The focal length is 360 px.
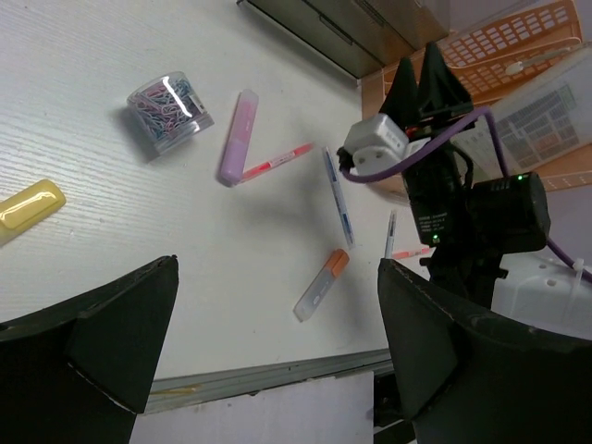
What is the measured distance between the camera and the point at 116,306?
98 mm

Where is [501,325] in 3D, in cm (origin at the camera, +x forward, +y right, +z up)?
(7.8, 4.6, -2.2)

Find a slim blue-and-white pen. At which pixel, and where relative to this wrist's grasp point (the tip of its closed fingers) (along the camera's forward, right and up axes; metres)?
(338, 196), offset (0.377, 0.076, 0.059)

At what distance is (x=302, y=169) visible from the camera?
485mm

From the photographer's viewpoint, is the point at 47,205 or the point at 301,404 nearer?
the point at 47,205

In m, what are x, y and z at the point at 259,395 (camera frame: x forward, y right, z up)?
(0.382, -0.031, -0.180)

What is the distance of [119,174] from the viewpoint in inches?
12.54

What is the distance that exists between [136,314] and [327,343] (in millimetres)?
396

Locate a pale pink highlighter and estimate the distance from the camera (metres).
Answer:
[237, 137], 0.397 metres

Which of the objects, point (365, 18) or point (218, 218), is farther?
point (365, 18)

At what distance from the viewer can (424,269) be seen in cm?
68.4

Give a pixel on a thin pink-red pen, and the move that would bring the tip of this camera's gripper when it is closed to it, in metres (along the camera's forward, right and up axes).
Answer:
(277, 160), offset (0.301, -0.008, 0.097)

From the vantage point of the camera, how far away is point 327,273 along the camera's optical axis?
1.570 ft

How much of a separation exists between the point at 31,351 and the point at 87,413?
28mm

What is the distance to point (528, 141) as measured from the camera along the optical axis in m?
0.59

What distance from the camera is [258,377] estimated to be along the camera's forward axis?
0.39 metres

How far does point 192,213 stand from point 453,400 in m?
0.32

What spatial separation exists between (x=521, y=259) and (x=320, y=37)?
15.07 inches

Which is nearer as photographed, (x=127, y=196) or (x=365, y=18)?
(x=127, y=196)

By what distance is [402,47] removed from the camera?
53.2 centimetres
